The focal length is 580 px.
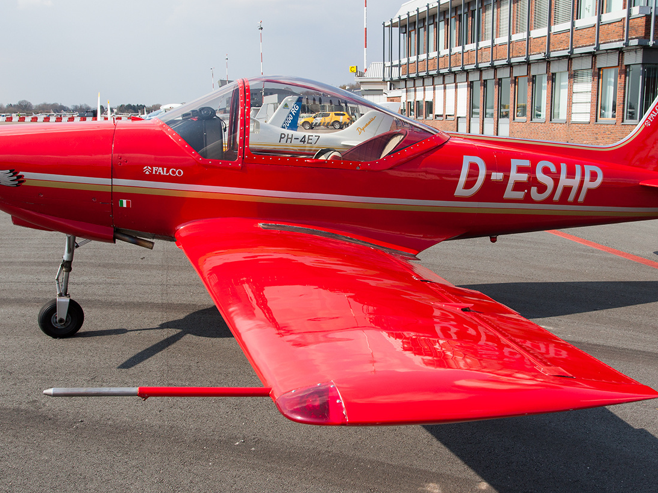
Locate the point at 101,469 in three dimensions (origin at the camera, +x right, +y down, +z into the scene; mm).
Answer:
(-1196, 1181, 3164)

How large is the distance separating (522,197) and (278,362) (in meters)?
3.48

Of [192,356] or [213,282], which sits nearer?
[213,282]

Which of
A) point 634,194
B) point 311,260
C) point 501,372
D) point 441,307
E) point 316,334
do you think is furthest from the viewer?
point 634,194

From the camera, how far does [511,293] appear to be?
19.9 ft

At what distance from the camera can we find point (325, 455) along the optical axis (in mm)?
3266

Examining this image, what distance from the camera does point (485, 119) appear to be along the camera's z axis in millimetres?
33046

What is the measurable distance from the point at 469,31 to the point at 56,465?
3502 cm

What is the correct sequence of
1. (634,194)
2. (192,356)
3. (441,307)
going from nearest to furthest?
(441,307), (192,356), (634,194)

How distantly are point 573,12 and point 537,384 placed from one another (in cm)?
2594

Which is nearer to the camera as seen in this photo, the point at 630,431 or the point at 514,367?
the point at 514,367

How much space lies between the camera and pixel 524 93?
2877cm

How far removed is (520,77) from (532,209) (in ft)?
86.0

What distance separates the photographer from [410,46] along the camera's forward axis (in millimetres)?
42414

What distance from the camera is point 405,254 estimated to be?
4.89m

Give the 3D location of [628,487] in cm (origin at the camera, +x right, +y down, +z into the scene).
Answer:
(156, 125, 289)

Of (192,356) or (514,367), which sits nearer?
(514,367)

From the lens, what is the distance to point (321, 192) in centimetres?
477

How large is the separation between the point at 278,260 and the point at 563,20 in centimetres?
2584

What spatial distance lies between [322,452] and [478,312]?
120cm

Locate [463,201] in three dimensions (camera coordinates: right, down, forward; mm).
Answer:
(1189, -398, 5046)

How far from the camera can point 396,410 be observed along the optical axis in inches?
80.0

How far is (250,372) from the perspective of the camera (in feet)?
14.2
